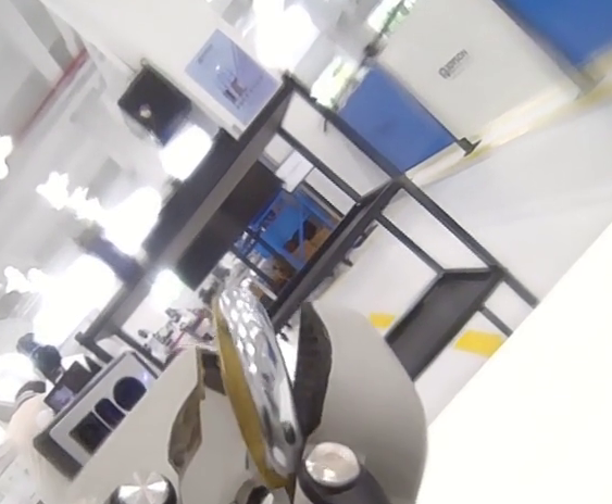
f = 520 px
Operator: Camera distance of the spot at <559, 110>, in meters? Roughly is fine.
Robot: 3.1
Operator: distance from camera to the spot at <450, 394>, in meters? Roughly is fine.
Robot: 1.8
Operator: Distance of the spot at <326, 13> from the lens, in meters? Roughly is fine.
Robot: 5.6
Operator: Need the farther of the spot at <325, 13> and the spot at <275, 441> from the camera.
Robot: spot at <325, 13>
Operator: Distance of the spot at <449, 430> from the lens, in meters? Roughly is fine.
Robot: 0.6
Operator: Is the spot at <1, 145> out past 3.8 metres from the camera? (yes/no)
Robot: Yes.
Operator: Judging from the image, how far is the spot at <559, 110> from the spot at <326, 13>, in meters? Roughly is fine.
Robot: 3.1
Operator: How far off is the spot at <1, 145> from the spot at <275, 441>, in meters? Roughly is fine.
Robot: 5.9
